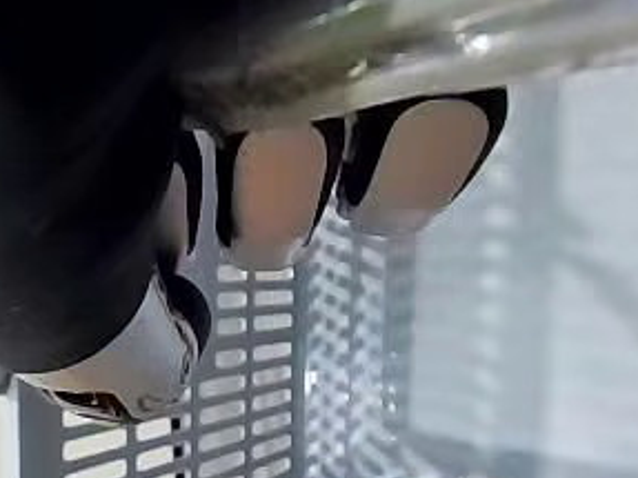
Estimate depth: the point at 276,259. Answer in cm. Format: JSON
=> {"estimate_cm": 11.5}
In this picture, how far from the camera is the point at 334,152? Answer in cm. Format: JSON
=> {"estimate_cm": 10.0}
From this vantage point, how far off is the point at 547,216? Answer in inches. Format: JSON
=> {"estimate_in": 12.7}
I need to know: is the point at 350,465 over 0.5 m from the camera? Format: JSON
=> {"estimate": false}
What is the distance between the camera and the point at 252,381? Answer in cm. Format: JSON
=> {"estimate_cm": 34.1}
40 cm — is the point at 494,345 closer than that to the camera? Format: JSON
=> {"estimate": true}
